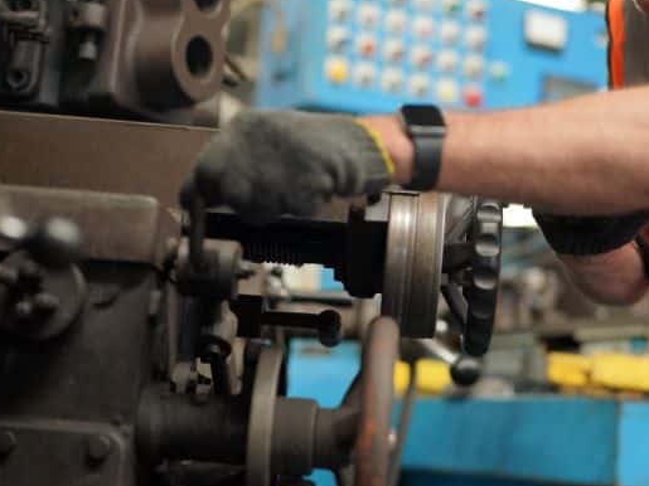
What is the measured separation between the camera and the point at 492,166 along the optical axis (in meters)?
0.83

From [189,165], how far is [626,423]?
1016 mm

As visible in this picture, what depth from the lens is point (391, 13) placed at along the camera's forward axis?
287 cm

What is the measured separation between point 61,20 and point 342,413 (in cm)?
49

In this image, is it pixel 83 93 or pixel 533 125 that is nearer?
pixel 533 125

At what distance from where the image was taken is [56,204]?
2.84 ft

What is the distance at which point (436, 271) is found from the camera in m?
0.91

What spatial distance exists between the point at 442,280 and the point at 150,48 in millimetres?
348

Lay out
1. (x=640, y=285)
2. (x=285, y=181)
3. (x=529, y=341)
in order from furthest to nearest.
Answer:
(x=529, y=341)
(x=640, y=285)
(x=285, y=181)

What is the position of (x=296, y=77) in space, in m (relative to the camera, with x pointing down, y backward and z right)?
(-0.42, -2.86, -0.07)

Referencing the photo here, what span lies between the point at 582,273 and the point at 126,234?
72 centimetres

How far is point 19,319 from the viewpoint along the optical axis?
0.83 metres

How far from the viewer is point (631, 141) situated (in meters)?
0.83

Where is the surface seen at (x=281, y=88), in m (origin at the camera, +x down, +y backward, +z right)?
(-0.41, -2.97, -0.11)

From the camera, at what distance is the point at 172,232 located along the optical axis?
90 cm

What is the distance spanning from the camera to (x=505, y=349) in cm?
293

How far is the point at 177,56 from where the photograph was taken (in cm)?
106

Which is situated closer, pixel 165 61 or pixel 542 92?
pixel 165 61

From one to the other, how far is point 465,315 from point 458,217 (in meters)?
0.09

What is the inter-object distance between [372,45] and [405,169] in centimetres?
206

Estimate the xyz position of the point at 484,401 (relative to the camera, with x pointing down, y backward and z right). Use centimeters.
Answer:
(32, -226, 32)

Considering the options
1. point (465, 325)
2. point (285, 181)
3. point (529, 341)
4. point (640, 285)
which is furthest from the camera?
point (529, 341)

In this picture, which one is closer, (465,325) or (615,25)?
(465,325)
